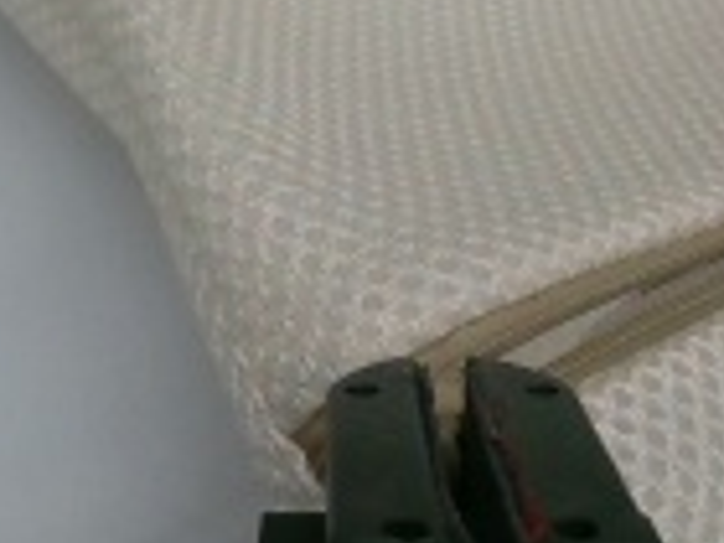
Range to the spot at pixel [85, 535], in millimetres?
160

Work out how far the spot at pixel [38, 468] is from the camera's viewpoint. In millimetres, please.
166

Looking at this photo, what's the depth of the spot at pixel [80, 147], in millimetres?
206

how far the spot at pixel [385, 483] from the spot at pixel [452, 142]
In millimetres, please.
115

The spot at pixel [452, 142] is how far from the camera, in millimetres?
195

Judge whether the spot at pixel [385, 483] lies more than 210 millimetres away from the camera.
No

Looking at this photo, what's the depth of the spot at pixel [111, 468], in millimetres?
168

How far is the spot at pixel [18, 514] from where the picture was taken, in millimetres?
161

